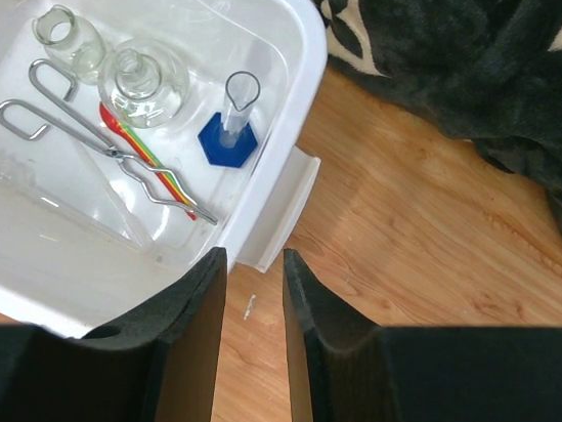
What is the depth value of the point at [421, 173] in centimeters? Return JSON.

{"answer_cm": 41.0}

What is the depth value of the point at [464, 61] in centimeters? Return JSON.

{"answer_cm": 25.8}

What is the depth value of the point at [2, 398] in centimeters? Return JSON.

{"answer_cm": 3.0}

